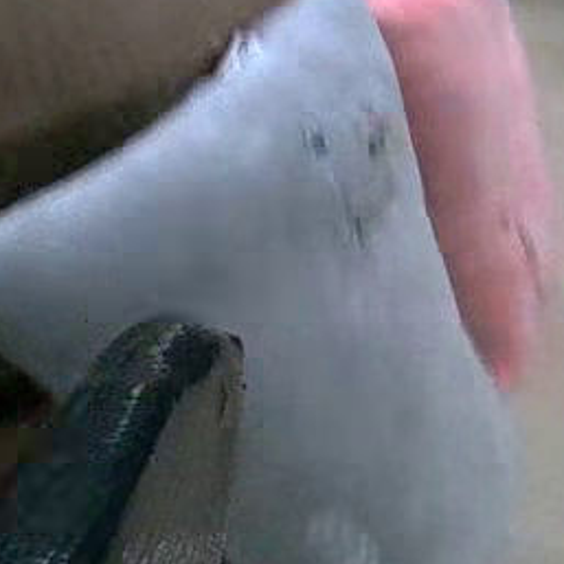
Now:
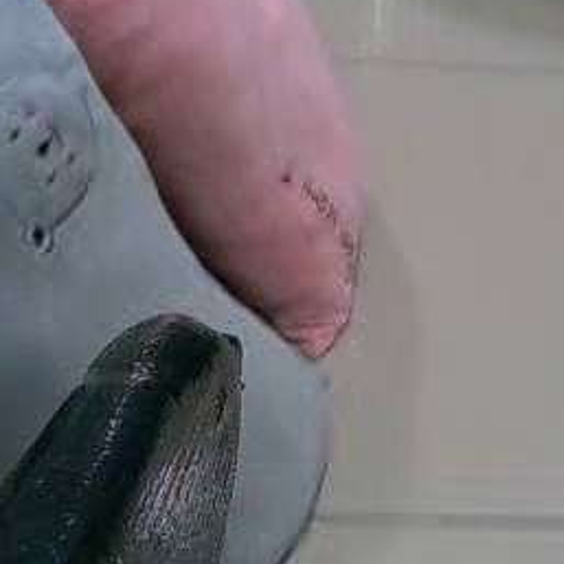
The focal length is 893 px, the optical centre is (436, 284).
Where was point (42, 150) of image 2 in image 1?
[372, 151]
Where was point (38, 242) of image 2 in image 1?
[358, 236]
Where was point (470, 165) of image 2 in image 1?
out of view
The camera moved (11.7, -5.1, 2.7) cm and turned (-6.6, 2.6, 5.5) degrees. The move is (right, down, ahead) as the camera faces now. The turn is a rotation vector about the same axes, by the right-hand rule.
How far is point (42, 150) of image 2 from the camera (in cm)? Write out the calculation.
Same point in image 1: (372, 151)
Lens distortion: small
With the camera's turn undone = (372, 151) rotated by (6.6, -2.6, -5.5) degrees = (311, 52)
Disparity in x = 311 - 42 = 269 px
Pixels from centre = 311 - 436 = -125 px
Depth = (focal length * move right - pixels from centre * move ahead) / disparity = (893 * 11.7 - (-125) * 2.7) / 269 = (10448.1 - (-337.5)) / 269 = 10785.6 / 269 = 40.1 cm
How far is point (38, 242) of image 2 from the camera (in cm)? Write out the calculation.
Same point in image 1: (358, 236)
Lens distortion: small
With the camera's turn undone = (358, 236) rotated by (6.6, -2.6, -5.5) degrees = (306, 141)
Disparity in x = 306 - 38 = 268 px
Pixels from centre = 306 - 436 = -130 px
Depth = (focal length * move right - pixels from centre * move ahead) / disparity = (893 * 11.7 - (-130) * 2.7) / 268 = (10448.1 - (-351)) / 268 = 10799.1 / 268 = 40.3 cm
